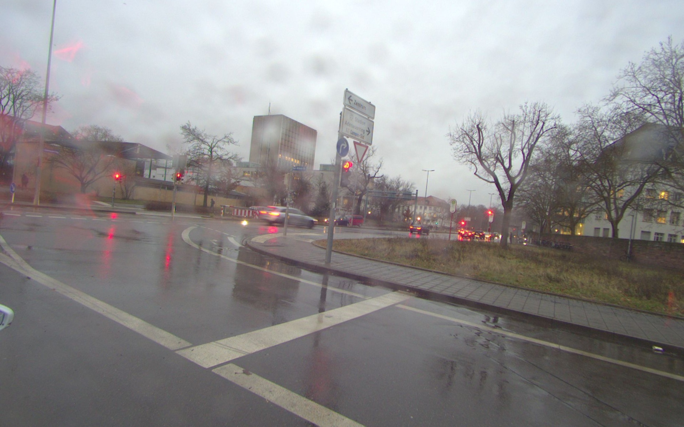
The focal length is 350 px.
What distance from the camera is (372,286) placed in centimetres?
877

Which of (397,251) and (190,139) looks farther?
(190,139)

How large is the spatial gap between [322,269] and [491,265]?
6.31 metres

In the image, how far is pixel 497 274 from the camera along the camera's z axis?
1166 cm

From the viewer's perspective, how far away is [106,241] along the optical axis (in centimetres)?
1026

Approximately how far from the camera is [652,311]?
8.63 meters

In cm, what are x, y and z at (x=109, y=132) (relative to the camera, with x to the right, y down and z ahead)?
(-2800, -1051, 4212)

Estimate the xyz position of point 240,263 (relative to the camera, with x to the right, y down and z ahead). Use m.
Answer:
(-2.84, 1.07, 9.67)

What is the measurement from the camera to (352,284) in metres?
8.55

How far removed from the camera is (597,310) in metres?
8.26

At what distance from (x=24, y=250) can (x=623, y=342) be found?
15112mm

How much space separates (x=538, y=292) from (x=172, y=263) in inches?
379

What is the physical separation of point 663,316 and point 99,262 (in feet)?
42.5

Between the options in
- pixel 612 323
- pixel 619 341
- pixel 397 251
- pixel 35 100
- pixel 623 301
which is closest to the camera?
pixel 619 341

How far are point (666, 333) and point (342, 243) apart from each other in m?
11.4

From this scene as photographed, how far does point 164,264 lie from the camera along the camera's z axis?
8.12m

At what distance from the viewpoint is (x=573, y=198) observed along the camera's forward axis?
45.7 m

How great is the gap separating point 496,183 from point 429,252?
14.6 meters

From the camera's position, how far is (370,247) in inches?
592

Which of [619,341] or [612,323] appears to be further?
[612,323]

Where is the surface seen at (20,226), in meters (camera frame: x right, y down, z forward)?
(-9.49, 0.11, 10.31)

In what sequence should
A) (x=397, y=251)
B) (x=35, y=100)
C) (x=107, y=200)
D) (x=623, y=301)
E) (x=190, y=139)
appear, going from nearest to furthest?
(x=623, y=301), (x=35, y=100), (x=397, y=251), (x=107, y=200), (x=190, y=139)

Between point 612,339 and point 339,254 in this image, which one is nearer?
point 612,339
